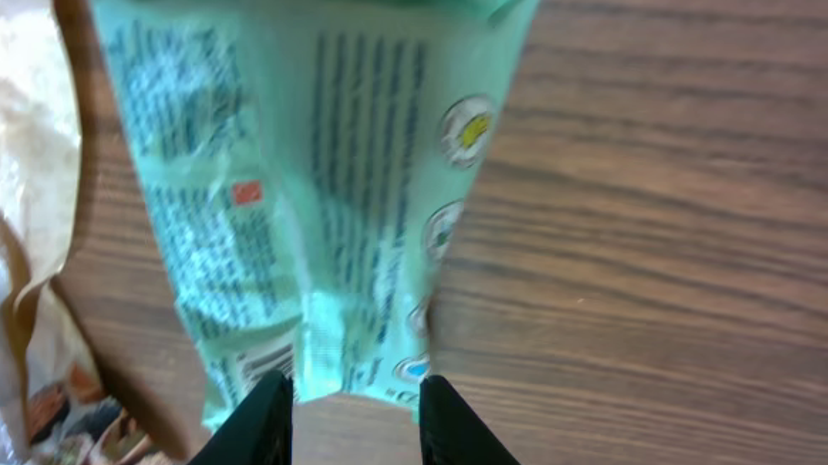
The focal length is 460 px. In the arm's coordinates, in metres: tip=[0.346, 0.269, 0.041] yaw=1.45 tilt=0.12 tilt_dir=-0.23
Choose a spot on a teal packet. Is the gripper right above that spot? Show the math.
Teal packet: at (310, 87)
Spot straight below the gripper: (371, 267)
Error right in the picture ≈ -0.010 m
Error up in the picture ≈ 0.059 m
Picture right, in the arm's axes = (cos(yaw), sin(yaw)) = (cos(1.45), sin(1.45)) = (0.121, 0.993)
Picture up, in the arm's axes = (-sin(yaw), cos(yaw)) = (-0.993, 0.121)
Move = error right × picture right + error up × picture up = -0.010 × (0.121, 0.993) + 0.059 × (-0.993, 0.121) = (-0.060, -0.003) m
Target = tip + move = (0.346, 0.269) + (-0.060, -0.003) = (0.286, 0.266) m
Distance to move = √((-0.060)² + (-0.003)²) = 0.060 m
Lined up (within 0.02 m)? 0.060 ≥ 0.02, so no
